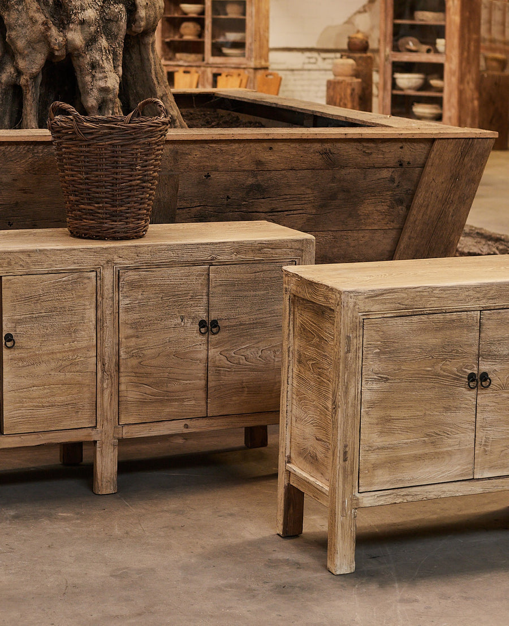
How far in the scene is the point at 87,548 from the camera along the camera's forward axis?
2488 mm

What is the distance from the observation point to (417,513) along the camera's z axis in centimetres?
277

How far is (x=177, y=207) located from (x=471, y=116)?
229 inches

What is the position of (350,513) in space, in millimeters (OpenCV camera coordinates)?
(232, 486, 2350)

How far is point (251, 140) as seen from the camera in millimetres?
3434

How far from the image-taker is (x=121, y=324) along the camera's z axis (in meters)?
2.81

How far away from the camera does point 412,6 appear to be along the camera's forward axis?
28.6 feet

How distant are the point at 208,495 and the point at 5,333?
77cm

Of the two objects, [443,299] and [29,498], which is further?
[29,498]

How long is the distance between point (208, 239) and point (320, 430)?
75 centimetres

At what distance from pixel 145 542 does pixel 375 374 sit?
764mm

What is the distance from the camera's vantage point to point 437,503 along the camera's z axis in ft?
9.39

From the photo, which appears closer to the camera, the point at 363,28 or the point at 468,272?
the point at 468,272

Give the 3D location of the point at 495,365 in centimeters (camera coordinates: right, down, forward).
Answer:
(60, 13, 244)

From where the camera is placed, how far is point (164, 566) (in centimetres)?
239

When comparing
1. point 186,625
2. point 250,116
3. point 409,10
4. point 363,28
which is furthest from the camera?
point 363,28

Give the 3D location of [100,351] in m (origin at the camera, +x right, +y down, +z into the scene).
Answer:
(-0.44, 0.11, 2.80)

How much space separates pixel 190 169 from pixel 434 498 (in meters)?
1.53

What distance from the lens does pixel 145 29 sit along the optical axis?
411cm

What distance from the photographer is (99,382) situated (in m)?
2.81

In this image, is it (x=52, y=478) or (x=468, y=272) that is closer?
(x=468, y=272)

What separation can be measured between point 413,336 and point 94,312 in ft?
3.10

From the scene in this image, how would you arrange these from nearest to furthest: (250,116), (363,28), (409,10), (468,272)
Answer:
1. (468,272)
2. (250,116)
3. (409,10)
4. (363,28)
